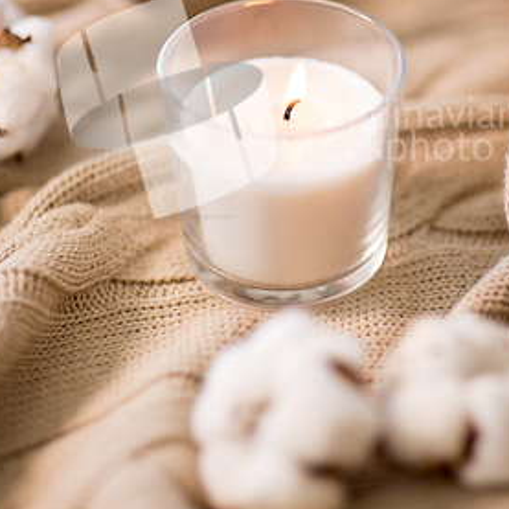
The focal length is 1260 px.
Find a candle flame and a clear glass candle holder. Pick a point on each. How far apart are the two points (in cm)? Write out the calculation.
Candle flame: pixel (294, 90), depth ≈ 36.5 cm
Clear glass candle holder: pixel (283, 147), depth ≈ 32.6 cm
Gap in the image plane ≈ 1.6 cm
Depth gap = 36.5 − 32.6 = 3.9 cm
Total distance = √(gap in the image plane² + depth gap²) = √(1.6² + 3.9²) = 4.2 cm
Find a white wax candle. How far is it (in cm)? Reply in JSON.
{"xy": [298, 182], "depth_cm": 33.4}
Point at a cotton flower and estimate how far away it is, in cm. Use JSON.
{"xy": [283, 423], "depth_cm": 27.1}
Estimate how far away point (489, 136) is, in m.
0.414
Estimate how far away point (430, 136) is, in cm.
41.6
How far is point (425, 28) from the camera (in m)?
0.485
